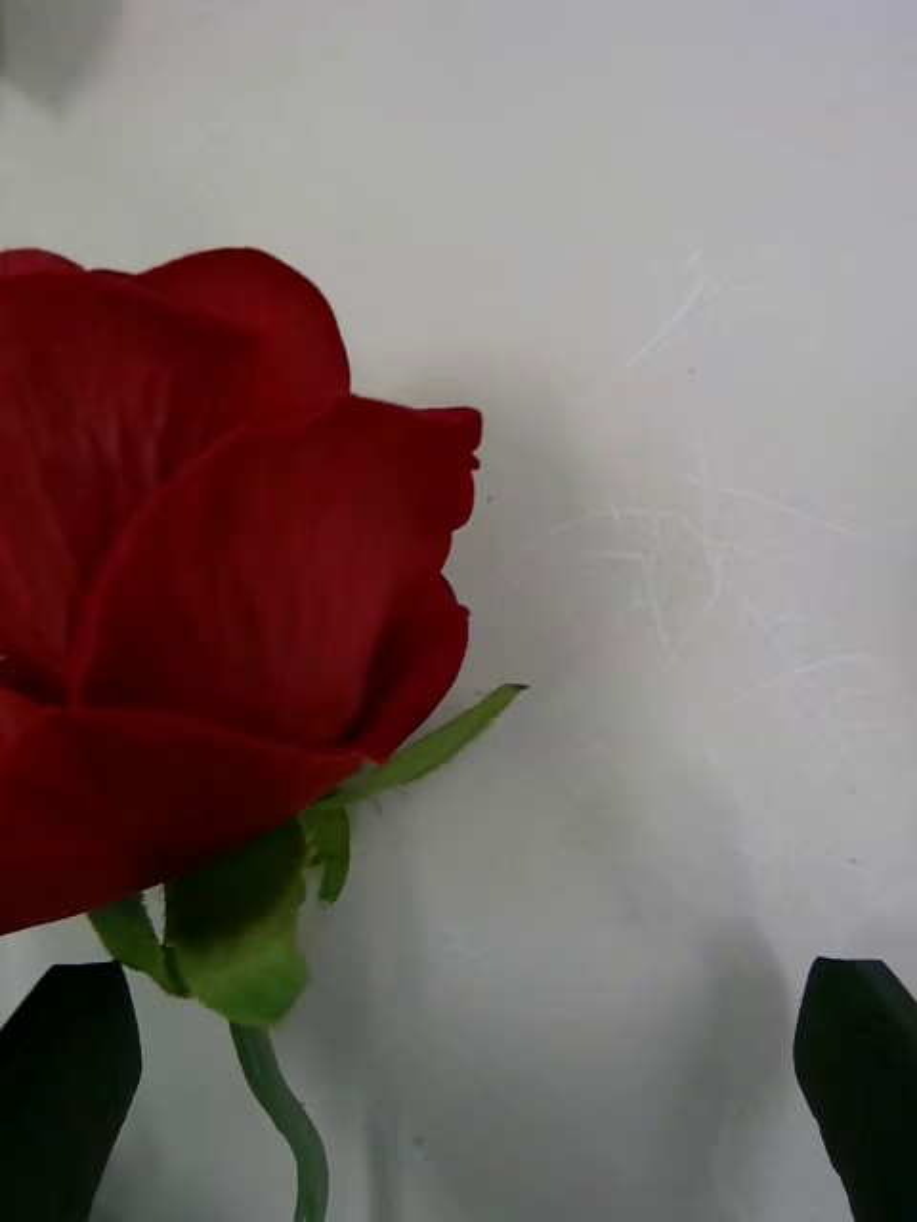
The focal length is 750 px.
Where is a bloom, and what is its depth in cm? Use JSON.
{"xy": [190, 573], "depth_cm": 6.6}
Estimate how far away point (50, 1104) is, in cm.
8.3
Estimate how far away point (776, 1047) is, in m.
0.116
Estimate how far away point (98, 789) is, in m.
0.062
